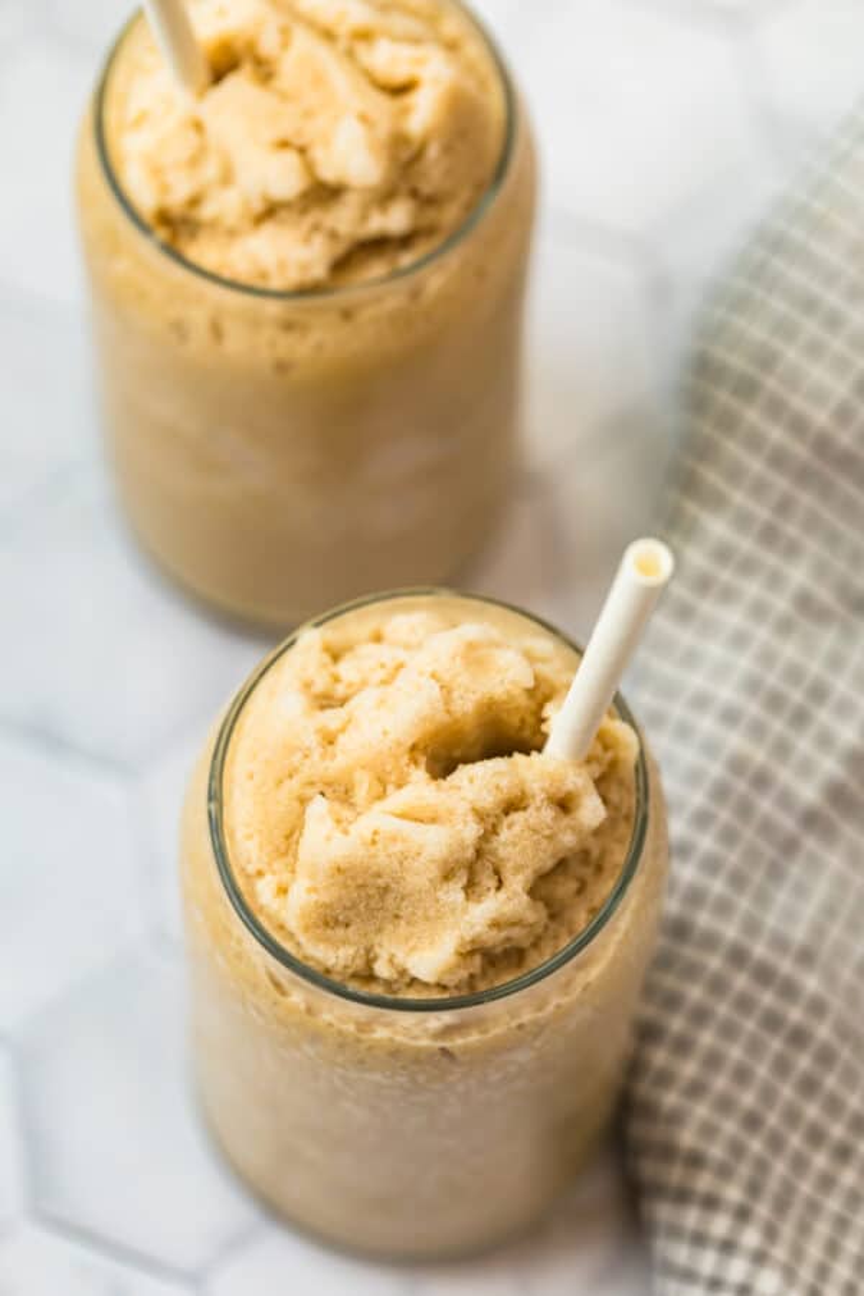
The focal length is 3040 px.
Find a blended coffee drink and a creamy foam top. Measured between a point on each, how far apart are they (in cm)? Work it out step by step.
Blended coffee drink: at (414, 925), depth ~ 44.5 cm
Creamy foam top: at (424, 802), depth ~ 44.5 cm
Offset in the image plane ~ 1.8 cm
Depth offset = 44.5 - 44.5 = 0.0 cm
Distance = sqrt(offset in the image plane**2 + depth offset**2) = sqrt(1.8**2 + 0.0**2) = 1.8 cm
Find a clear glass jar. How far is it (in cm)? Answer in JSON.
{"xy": [406, 1063], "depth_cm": 45.4}
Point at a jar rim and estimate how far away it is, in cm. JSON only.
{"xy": [411, 1001], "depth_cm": 44.1}
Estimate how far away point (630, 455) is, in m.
0.63
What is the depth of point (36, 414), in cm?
62.3
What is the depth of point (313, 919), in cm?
44.4
